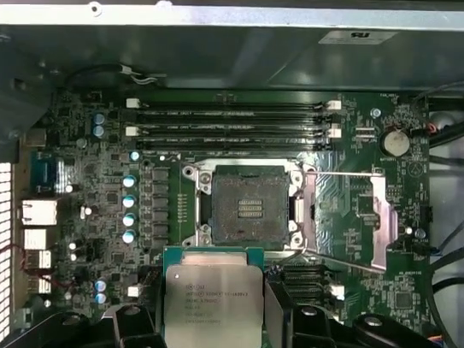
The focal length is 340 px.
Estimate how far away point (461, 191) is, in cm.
28.0
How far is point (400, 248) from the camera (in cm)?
26.1
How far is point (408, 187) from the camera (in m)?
0.27
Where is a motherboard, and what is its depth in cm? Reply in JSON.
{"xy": [91, 198], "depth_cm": 25.8}
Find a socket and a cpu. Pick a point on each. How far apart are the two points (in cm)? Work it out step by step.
Socket: pixel (249, 203), depth ≈ 25.9 cm
Cpu: pixel (213, 297), depth ≈ 14.6 cm
Difference across the image ≈ 4.2 cm
Depth difference = 25.9 - 14.6 = 11.3 cm
Straight-line distance = √(difference across the image² + depth difference²) = √(4.2² + 11.3²) = 12.1 cm
